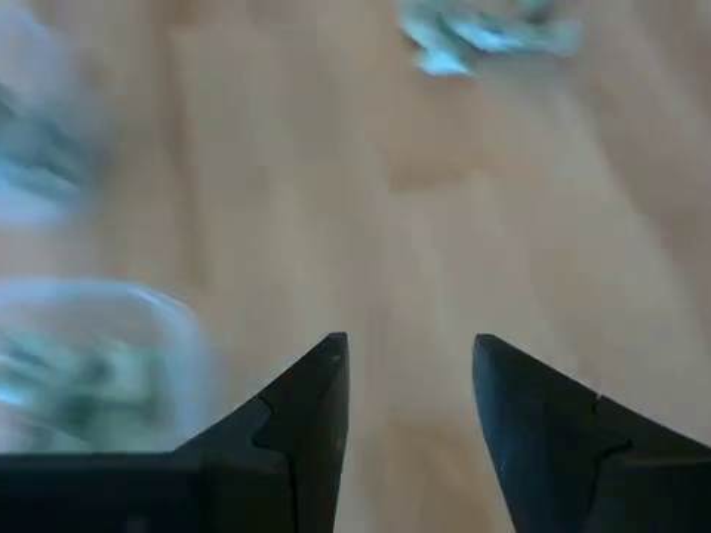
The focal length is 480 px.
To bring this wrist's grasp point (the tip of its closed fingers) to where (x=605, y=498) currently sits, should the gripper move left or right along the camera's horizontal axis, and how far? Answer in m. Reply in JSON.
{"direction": "right", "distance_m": 0.017}

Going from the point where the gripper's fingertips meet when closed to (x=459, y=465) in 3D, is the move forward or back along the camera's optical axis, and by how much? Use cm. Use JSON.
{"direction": "forward", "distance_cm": 5.8}

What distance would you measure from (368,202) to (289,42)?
0.348 feet

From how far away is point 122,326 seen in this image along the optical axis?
0.694 ft

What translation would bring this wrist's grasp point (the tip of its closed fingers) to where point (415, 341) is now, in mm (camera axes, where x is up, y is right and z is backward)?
(-9, 10, -76)

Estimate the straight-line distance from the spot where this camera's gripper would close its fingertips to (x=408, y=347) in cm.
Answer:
7.7

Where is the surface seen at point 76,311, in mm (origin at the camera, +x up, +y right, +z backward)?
(-20, -126, -219)

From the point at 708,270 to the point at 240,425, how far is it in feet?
0.604

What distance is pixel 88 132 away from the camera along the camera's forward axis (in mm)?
232

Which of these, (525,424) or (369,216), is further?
(369,216)

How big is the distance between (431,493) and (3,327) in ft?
0.667

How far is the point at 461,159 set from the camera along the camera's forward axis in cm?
20.9

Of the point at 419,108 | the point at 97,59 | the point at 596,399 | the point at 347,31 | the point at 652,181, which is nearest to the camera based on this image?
the point at 596,399

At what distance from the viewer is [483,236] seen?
19.5cm

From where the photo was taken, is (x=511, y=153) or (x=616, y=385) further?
(x=511, y=153)

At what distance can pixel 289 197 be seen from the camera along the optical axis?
219 millimetres

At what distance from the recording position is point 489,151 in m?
0.208

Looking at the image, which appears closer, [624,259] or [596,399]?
[596,399]

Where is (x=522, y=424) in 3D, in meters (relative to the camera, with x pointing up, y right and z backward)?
(-0.026, 0.028, -0.078)

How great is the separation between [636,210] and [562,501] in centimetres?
15.6

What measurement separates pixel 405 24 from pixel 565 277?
0.143m

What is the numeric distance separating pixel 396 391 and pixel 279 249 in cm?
7.9

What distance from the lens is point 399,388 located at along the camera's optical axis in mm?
180

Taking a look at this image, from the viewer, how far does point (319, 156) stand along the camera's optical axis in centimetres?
22.3

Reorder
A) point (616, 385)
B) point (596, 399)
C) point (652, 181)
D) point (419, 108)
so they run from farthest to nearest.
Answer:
1. point (419, 108)
2. point (652, 181)
3. point (616, 385)
4. point (596, 399)

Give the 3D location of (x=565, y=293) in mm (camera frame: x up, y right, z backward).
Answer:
(-10, 80, -181)

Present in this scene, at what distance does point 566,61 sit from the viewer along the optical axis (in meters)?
0.216
